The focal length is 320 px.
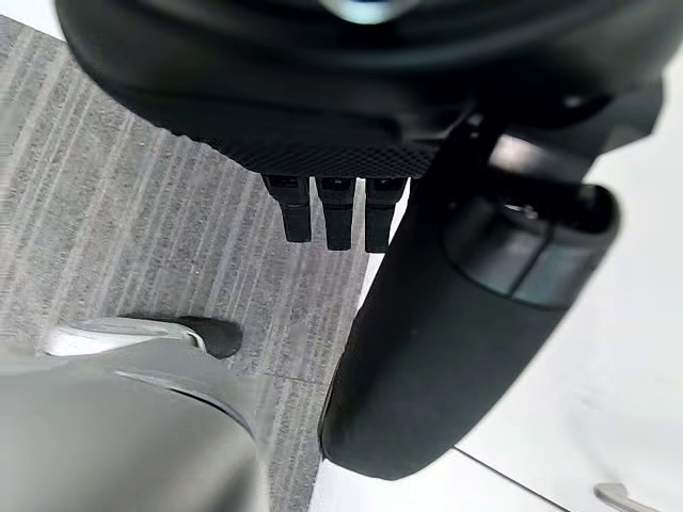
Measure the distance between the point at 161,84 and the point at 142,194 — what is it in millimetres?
589

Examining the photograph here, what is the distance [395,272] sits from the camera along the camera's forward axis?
5.5 centimetres

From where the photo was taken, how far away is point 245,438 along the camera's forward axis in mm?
154

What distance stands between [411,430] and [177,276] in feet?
1.848

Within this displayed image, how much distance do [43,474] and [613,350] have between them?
330mm

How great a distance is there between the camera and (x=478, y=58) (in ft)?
0.136

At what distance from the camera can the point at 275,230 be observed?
604 mm

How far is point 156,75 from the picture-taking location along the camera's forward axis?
47 mm

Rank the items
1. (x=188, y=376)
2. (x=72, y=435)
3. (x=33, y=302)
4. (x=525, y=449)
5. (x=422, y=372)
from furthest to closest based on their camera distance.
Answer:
(x=33, y=302)
(x=525, y=449)
(x=188, y=376)
(x=72, y=435)
(x=422, y=372)

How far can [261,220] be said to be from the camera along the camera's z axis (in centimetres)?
59.7

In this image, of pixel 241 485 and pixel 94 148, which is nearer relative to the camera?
pixel 241 485

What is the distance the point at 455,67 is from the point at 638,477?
0.292m

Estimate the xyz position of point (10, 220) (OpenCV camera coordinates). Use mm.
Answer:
(-505, -75, 451)

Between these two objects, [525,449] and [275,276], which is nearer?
[525,449]

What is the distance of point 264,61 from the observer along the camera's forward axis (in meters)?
0.044

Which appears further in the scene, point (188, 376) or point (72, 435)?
point (188, 376)

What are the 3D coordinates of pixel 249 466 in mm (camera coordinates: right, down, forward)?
(-50, 91, 147)

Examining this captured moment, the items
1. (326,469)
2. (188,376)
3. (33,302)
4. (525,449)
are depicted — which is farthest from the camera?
(326,469)

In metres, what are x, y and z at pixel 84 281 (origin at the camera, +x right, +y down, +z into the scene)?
(-0.415, 0.014, 0.483)

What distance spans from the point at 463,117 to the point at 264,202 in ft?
1.947

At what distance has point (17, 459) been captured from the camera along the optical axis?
9.5cm

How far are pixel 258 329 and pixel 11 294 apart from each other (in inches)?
13.86

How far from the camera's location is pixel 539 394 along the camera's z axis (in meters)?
0.285
